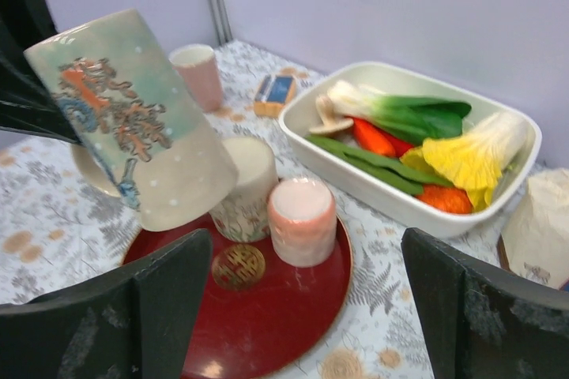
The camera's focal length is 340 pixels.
Say how far the tool tip is from the tray located at (271, 309).
(A) 13.8 cm
(B) 63.9 cm
(C) 29.7 cm
(D) 137.6 cm
C
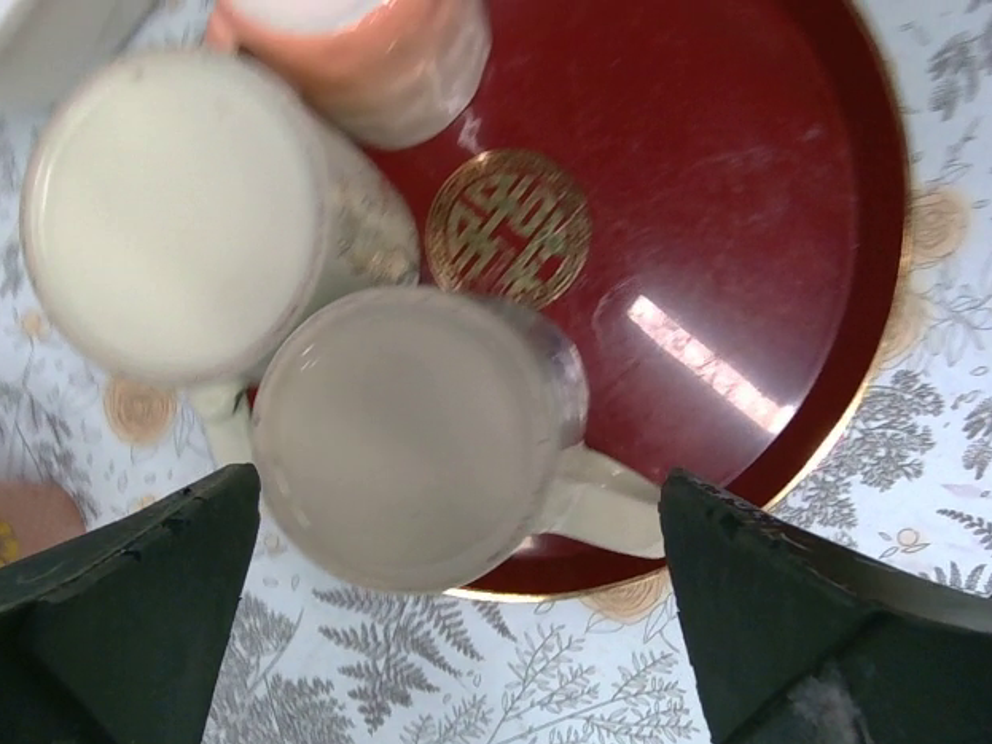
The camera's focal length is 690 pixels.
Say how far the tool tip is from the mug located at (425, 462).
(A) 1.5 cm
(B) 4.5 cm
(C) 2.6 cm
A
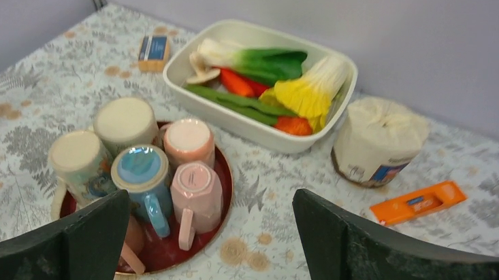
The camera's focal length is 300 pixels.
Say how far the tool tip is from the red tray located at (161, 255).
(A) 19.2 cm
(B) 35.3 cm
B
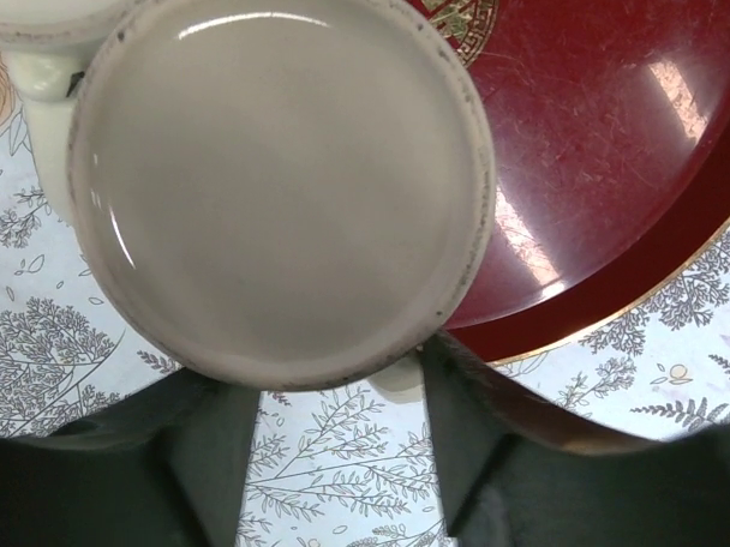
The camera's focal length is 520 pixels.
Say how far the tool tip is from the mug located at (265, 151).
(A) 4.2 cm
(B) 7.5 cm
B
